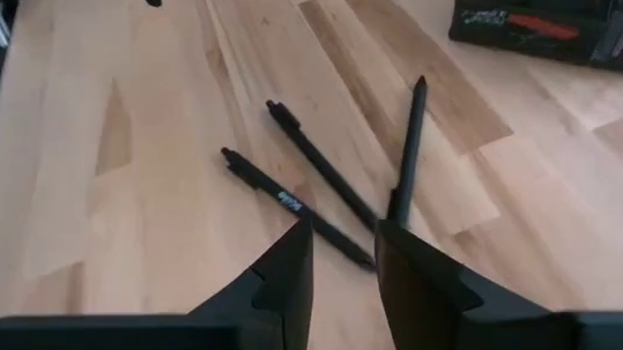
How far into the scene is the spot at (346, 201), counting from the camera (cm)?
24.4 cm.
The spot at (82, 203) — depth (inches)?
11.0 in.
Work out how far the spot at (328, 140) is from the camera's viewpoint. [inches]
10.9 in.
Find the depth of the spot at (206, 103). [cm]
31.7 cm.
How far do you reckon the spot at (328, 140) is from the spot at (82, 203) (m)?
0.189 m.
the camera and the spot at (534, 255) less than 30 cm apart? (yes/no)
Yes.
